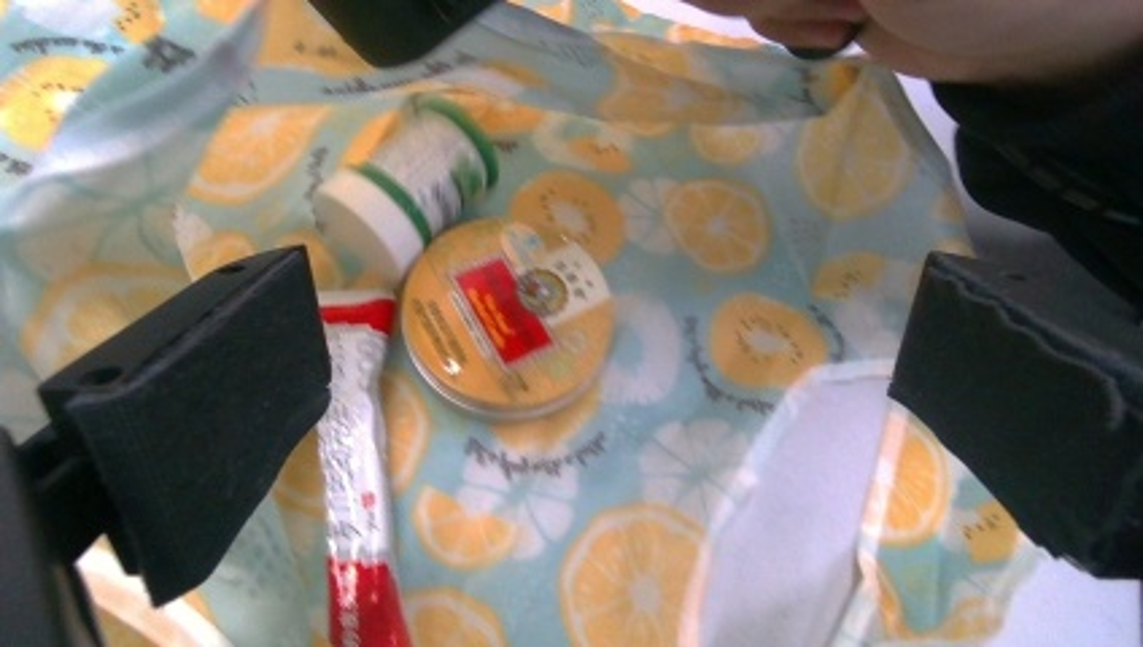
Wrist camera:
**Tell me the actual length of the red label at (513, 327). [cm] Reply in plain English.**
The physical length of the red label at (513, 327) comes to roughly 3.5 centimetres.

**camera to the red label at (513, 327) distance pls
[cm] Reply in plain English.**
The red label at (513, 327) sits 19.3 centimetres from the camera.

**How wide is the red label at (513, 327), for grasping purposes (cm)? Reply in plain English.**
A grasp on the red label at (513, 327) requires a jaw opening of about 1.5 centimetres.

